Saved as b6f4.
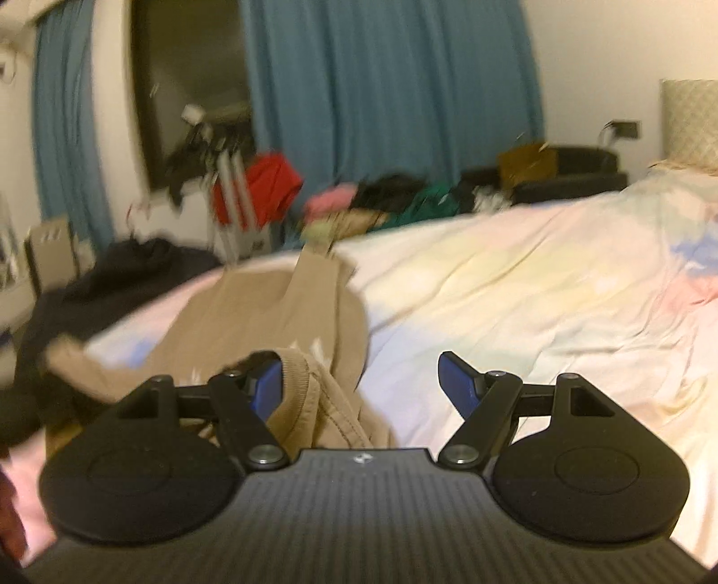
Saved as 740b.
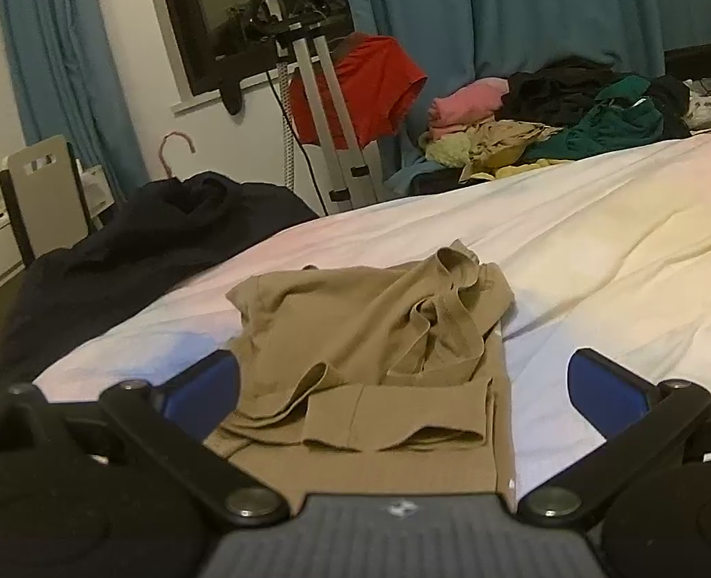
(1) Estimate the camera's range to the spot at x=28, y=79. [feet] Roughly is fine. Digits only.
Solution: 6
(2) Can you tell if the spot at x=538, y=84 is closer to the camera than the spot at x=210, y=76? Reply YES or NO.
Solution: YES
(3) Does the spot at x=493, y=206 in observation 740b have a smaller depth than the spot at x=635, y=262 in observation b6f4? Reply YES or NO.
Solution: NO
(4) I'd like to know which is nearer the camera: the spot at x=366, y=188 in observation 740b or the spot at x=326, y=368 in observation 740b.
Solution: spot at x=326, y=368 in observation 740b
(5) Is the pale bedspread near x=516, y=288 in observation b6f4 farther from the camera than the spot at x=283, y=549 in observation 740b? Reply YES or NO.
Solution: YES
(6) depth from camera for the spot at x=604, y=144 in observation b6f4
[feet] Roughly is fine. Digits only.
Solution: 4
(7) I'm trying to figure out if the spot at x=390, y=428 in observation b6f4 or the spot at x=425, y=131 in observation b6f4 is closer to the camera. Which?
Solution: spot at x=390, y=428 in observation b6f4
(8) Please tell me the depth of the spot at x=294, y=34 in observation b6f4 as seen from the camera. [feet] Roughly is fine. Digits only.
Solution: 4
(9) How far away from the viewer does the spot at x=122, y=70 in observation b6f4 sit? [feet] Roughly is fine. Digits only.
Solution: 4
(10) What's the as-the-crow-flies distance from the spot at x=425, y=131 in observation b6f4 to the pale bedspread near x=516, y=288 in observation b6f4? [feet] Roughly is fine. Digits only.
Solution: 5
